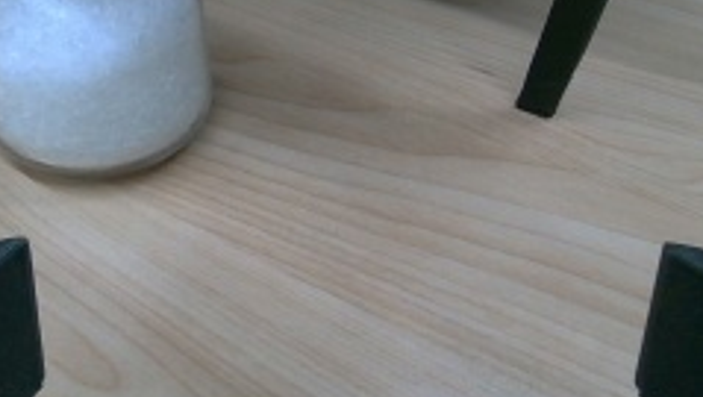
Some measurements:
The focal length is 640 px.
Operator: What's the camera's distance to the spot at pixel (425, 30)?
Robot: 22.0 centimeters or so.
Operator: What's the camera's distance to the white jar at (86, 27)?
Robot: 12.3 centimeters or so.
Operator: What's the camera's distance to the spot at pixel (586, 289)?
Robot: 14.2 centimeters or so.
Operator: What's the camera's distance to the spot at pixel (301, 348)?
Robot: 12.0 centimeters or so.
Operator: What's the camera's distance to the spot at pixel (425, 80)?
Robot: 19.6 centimeters or so.
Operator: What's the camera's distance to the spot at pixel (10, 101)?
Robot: 12.7 centimeters or so.
